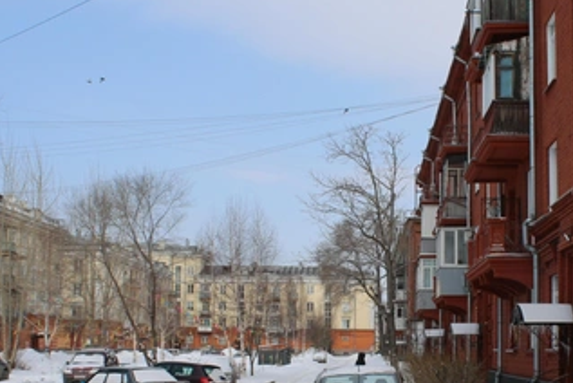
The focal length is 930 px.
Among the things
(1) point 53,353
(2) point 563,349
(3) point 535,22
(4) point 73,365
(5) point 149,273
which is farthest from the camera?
(1) point 53,353

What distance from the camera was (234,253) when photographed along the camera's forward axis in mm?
55849

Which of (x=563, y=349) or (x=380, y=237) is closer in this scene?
(x=563, y=349)

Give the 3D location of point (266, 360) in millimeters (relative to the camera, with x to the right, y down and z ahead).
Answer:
(-1538, 13200, 72598)

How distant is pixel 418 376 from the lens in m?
25.2

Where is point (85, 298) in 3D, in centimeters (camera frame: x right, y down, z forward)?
(-1292, 702, 6162)

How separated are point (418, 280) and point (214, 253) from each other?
1276 cm

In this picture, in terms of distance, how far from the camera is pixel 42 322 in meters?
75.2

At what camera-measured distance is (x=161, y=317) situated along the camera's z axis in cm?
6868

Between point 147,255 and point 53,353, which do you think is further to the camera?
point 53,353

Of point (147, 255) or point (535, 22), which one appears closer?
point (535, 22)

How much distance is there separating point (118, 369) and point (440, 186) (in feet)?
73.6

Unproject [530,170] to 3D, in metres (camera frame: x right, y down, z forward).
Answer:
(6.00, -0.52, 22.61)

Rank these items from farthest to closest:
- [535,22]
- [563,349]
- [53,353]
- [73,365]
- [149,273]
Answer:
[53,353] → [149,273] → [73,365] → [535,22] → [563,349]

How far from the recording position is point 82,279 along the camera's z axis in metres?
60.5

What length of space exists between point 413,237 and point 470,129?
101ft

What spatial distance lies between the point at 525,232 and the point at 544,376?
409cm

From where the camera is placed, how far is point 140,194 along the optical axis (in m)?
47.6

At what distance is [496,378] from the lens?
27.3 metres

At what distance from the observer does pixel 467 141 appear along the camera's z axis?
36437mm

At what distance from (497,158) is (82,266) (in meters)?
39.1

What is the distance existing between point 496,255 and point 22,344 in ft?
199

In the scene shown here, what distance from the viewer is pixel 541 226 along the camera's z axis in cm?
2137
